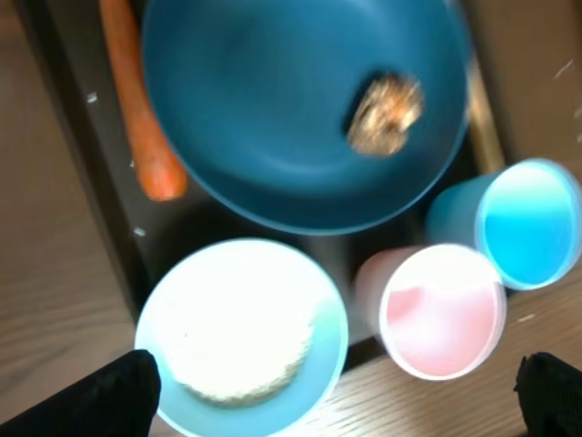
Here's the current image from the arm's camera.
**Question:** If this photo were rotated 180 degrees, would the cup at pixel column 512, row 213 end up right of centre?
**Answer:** No

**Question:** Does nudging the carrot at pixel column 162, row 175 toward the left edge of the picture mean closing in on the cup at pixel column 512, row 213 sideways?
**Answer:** No

